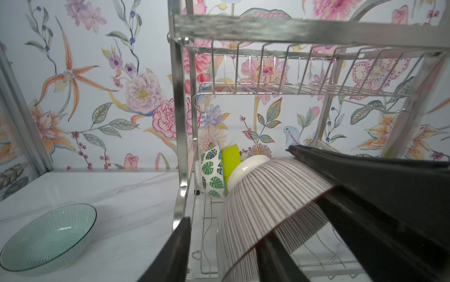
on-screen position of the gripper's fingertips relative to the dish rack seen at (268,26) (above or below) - Below
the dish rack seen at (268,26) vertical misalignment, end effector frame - Up by 102mm
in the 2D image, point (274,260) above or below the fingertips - Below
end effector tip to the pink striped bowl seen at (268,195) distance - 34mm
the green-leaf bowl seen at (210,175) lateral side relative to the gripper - Left
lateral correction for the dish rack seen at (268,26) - Right by 31mm
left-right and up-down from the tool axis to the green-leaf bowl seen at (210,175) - Left by 20mm, down by 107mm
